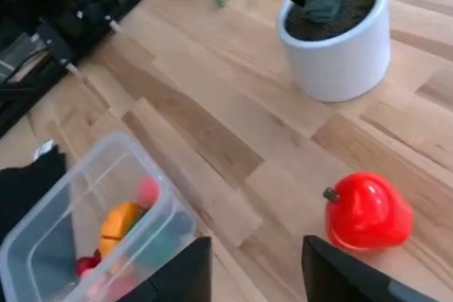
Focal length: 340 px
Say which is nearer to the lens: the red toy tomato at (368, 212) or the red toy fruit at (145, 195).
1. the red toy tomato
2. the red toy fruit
1
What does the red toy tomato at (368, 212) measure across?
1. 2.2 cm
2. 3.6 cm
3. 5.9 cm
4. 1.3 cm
3
